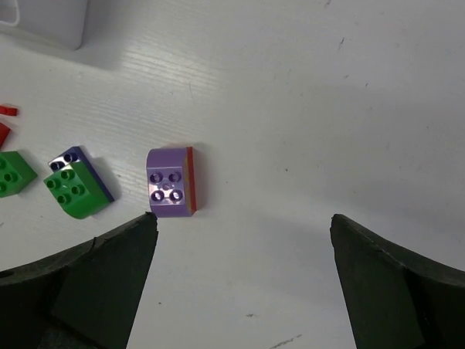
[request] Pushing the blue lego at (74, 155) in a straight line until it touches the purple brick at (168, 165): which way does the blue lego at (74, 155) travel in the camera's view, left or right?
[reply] Right
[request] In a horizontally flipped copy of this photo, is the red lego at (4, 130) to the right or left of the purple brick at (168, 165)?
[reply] Right
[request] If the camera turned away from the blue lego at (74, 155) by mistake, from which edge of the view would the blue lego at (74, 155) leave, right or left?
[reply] Left
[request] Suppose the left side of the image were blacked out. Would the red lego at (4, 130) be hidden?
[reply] Yes
